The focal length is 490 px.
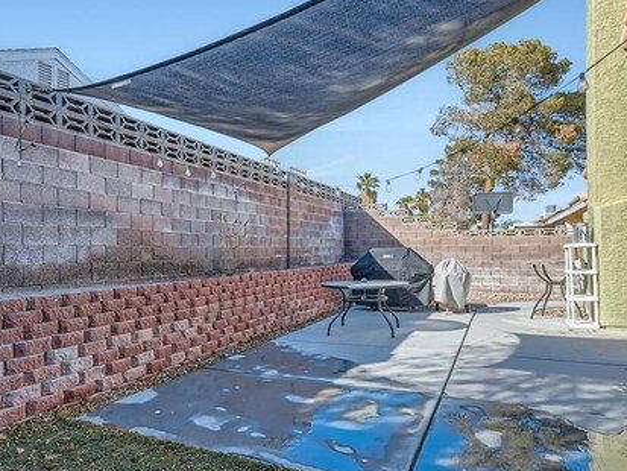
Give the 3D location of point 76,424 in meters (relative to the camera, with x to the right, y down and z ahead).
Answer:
(-1.71, 1.36, 3.36)

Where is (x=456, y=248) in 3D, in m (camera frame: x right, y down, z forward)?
(3.46, 0.33, 12.49)

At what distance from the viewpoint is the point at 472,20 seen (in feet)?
12.0

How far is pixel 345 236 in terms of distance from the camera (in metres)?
13.3

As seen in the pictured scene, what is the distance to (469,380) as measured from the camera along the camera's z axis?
476 centimetres

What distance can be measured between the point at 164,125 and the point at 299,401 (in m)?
3.70

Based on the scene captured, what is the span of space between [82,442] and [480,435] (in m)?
2.63

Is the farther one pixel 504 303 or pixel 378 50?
pixel 504 303

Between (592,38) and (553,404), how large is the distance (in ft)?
22.2

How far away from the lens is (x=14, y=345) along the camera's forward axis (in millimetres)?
3278

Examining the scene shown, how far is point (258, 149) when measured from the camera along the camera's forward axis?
5.69m

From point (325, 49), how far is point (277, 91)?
2.13 ft

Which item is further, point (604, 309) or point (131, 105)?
point (604, 309)

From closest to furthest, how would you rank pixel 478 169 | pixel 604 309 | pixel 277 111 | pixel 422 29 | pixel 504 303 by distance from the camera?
1. pixel 422 29
2. pixel 277 111
3. pixel 604 309
4. pixel 504 303
5. pixel 478 169

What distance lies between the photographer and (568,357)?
5.79 metres

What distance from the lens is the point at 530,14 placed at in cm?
444

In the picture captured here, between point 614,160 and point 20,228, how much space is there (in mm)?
8350

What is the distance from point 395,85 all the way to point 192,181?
117 inches

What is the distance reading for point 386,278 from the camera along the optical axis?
10430 mm

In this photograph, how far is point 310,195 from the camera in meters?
11.0

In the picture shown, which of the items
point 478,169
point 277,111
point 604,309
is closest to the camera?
point 277,111

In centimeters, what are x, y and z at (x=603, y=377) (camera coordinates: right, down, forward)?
(274, 136, 495)

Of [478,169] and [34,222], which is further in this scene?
[478,169]
